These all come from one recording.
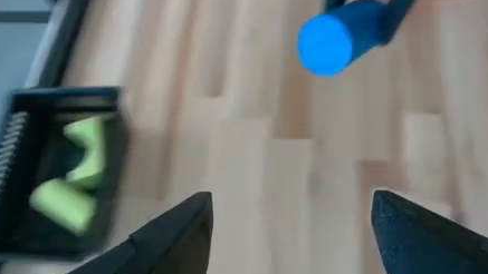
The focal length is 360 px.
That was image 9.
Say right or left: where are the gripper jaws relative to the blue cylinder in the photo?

left

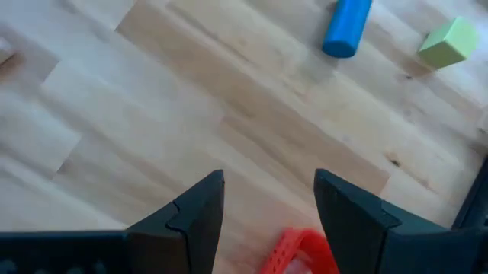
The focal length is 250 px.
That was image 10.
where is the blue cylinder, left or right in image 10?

right

